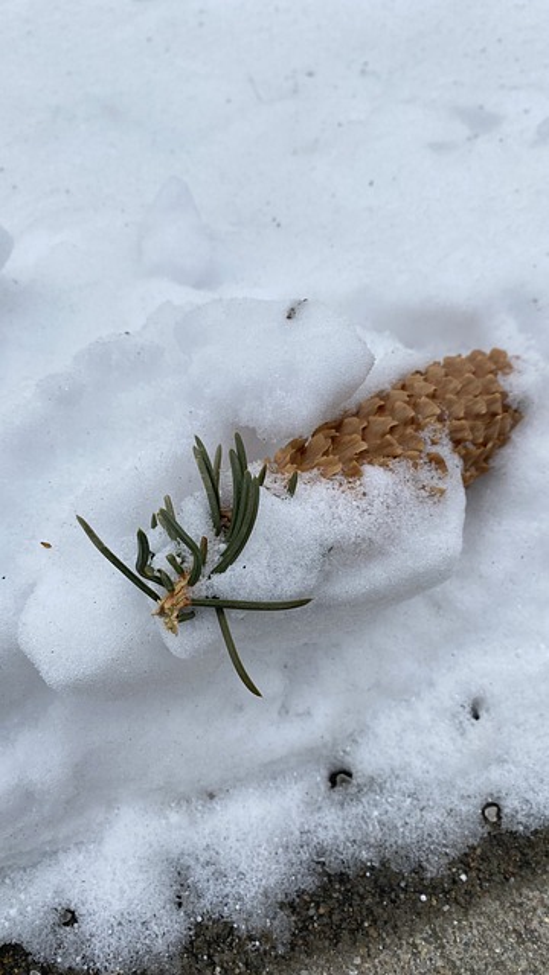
(1) Does the pine cone at <415, 422> measure less than 1.5 cm from side to side?
Solution: No
(2) Can you tell how far the pine cone at <415, 422> is from the camera, in centimetres? Leave out the unit.
Solution: 32.5
